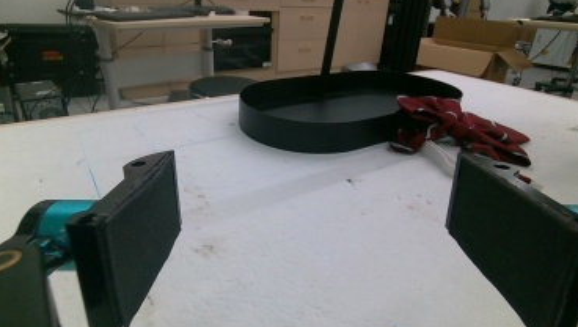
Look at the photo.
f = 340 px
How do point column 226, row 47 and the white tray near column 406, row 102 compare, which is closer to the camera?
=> white tray not visible
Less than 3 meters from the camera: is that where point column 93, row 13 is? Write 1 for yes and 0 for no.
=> 1
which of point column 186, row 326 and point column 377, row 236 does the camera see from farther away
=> point column 377, row 236
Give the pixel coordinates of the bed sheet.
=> bed sheet not visible
